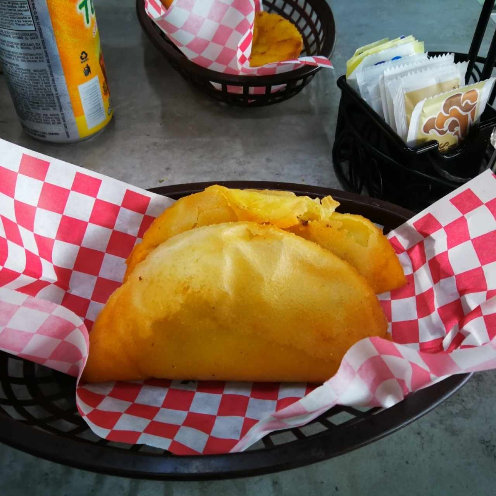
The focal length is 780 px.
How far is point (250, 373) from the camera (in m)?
0.362
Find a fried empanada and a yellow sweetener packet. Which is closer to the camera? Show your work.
Fried empanada: at (234, 311), depth ≈ 35.6 cm
Yellow sweetener packet: at (374, 50), depth ≈ 49.5 cm
Depths: 35.6 < 49.5
Closer to the camera: fried empanada
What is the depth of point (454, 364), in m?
0.321
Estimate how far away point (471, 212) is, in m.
0.392
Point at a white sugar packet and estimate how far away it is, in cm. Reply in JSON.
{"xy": [421, 90], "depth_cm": 45.5}
